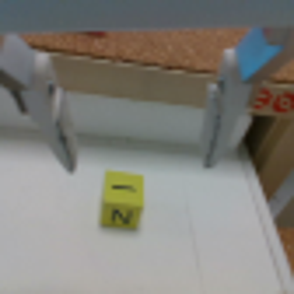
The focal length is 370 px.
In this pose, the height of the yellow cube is 3 cm.
